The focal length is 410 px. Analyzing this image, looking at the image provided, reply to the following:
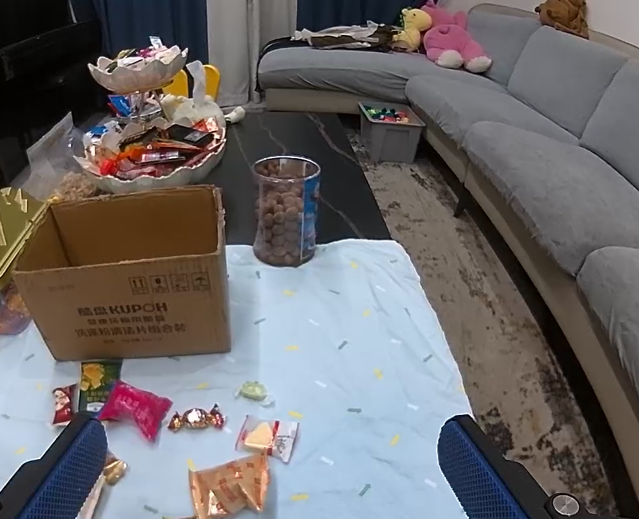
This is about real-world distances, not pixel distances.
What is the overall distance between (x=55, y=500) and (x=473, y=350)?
43.01 inches

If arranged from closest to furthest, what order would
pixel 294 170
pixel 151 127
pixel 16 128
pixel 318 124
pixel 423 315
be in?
pixel 423 315 → pixel 294 170 → pixel 151 127 → pixel 318 124 → pixel 16 128

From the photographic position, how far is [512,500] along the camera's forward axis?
7.1cm

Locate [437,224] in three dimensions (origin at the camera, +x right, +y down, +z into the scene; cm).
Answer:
(44.8, -13.5, 150.3)

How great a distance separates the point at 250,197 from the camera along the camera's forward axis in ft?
2.543

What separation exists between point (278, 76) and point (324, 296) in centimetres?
166.5

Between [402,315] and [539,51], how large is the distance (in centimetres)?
193.9

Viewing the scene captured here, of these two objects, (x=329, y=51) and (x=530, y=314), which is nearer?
(x=530, y=314)

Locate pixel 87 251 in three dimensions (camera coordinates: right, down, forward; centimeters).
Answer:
(-32.1, -1.6, 50.0)

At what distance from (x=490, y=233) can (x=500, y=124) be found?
419 millimetres

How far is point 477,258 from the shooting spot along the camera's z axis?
1.350m

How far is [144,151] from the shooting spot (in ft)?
2.150

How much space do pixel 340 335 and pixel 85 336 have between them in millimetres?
313

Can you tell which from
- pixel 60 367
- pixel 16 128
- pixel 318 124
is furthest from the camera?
pixel 16 128

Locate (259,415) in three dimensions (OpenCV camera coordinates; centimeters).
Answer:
(-6.3, 16.7, 40.9)

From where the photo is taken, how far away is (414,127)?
1.780m

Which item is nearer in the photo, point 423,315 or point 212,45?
point 423,315

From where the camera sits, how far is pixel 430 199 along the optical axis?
1.654 meters

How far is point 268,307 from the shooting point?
539 mm

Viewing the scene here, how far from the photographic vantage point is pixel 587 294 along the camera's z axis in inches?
31.01

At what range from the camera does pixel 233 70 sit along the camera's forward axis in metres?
2.460

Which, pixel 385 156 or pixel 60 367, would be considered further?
pixel 385 156

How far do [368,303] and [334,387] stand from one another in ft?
0.486
